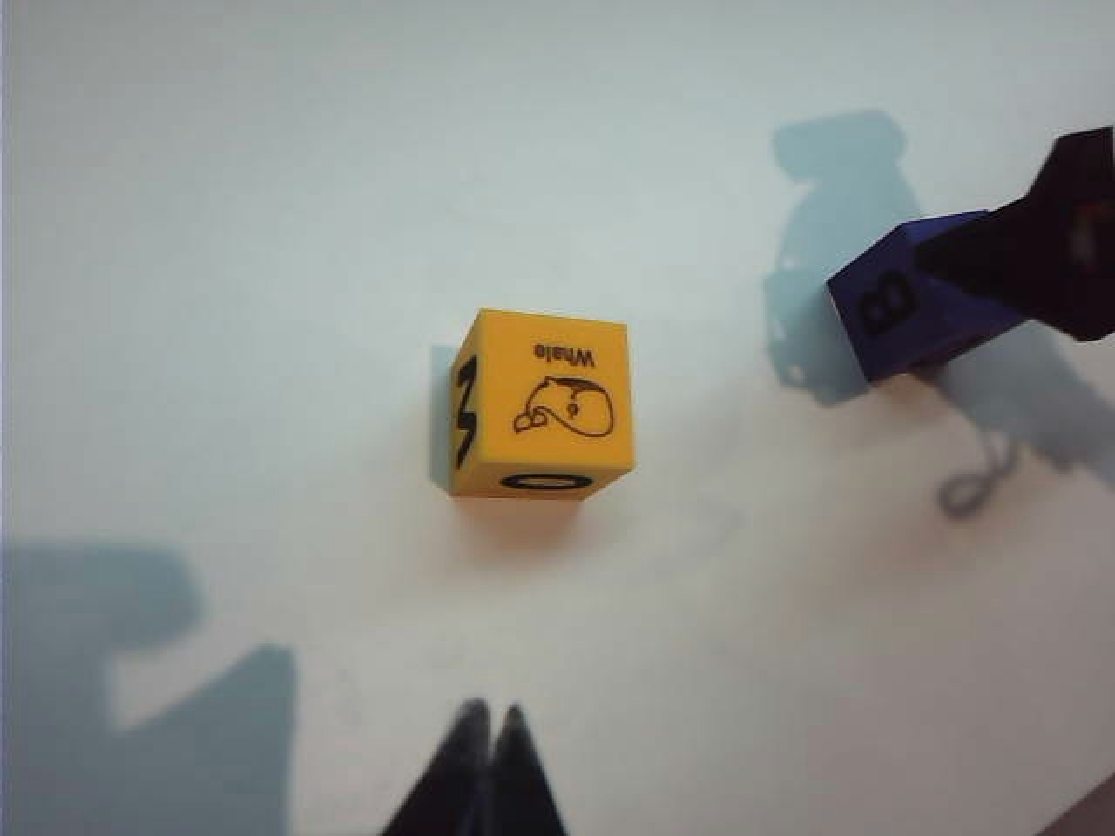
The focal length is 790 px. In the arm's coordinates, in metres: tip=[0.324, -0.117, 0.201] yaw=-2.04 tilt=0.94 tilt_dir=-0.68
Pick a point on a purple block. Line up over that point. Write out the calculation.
Purple block: pixel (908, 321)
Spot straight below the gripper: (382, 748)
Gap right in the image ≈ 0.190 m
Gap up in the image ≈ 0.168 m
Image right, in the arm's axes = (cos(yaw), sin(yaw)) = (cos(-2.04), sin(-2.04)) = (-0.452, -0.892)
Image up, in the arm's axes = (-sin(yaw), cos(yaw)) = (0.892, -0.452)
Move = gap right × image right + gap up × image up = 0.190 × (-0.452, -0.892) + 0.168 × (0.892, -0.452) = (0.064, -0.245) m
Goal = tip + move = (0.324, -0.117) + (0.064, -0.245) = (0.388, -0.362) m
Distance to move = √(0.064² + (-0.245)²) = 0.253 m
Lined up before the move (within 0.02 m)? 0.253 ≥ 0.02, so no
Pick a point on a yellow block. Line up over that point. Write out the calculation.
Yellow block: pixel (540, 384)
Spot straight below the gripper: (382, 748)
Gap right in the image ≈ 0.032 m
Gap up in the image ≈ 0.106 m
Image right, in the arm's axes = (cos(yaw), sin(yaw)) = (cos(-2.04), sin(-2.04)) = (-0.452, -0.892)
Image up, in the arm's axes = (-sin(yaw), cos(yaw)) = (0.892, -0.452)
Move = gap right × image right + gap up × image up = 0.032 × (-0.452, -0.892) + 0.106 × (0.892, -0.452) = (0.080, -0.076) m
Goal = tip + move = (0.324, -0.117) + (0.080, -0.076) = (0.404, -0.193) m
Distance to move = √(0.080² + (-0.076)²) = 0.110 m
Lined up before the move (within 0.02 m)? 0.110 ≥ 0.02, so no
